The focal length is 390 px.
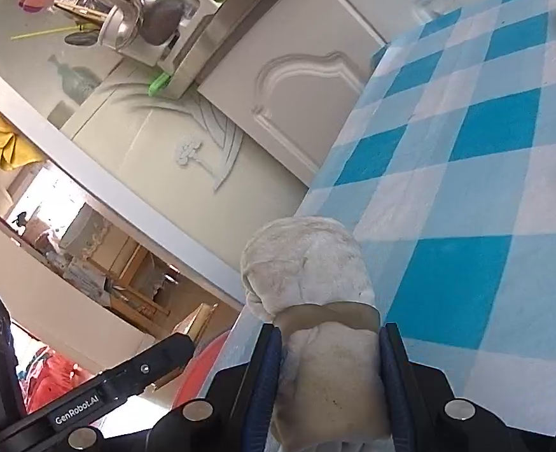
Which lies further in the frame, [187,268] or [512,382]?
[187,268]

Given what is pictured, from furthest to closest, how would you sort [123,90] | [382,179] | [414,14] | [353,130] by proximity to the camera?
1. [123,90]
2. [414,14]
3. [353,130]
4. [382,179]

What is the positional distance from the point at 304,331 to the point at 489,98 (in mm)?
204

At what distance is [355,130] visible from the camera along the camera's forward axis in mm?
354

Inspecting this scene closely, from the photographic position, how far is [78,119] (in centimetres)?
72.0

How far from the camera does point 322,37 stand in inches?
19.93

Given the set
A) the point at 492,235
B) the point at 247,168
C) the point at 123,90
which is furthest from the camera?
the point at 247,168

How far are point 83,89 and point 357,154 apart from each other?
2.242ft

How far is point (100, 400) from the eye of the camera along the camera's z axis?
0.17 m

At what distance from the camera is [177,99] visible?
82.2cm

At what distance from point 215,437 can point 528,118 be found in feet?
0.71

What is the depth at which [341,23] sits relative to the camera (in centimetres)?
46.8

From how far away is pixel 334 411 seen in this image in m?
0.10

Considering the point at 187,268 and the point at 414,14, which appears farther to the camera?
the point at 187,268

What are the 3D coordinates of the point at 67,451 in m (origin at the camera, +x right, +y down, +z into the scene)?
(-0.045, 0.044, 0.062)

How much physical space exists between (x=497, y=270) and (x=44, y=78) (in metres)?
0.88

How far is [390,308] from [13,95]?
0.79 meters

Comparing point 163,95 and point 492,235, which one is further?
point 163,95

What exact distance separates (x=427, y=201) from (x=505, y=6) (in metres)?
0.25

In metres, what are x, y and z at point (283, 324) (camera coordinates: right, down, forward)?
(0.001, 0.032, 0.125)

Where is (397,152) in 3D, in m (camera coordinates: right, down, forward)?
(0.086, -0.054, 0.272)

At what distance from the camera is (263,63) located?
0.61 m

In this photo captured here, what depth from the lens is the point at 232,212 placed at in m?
0.87
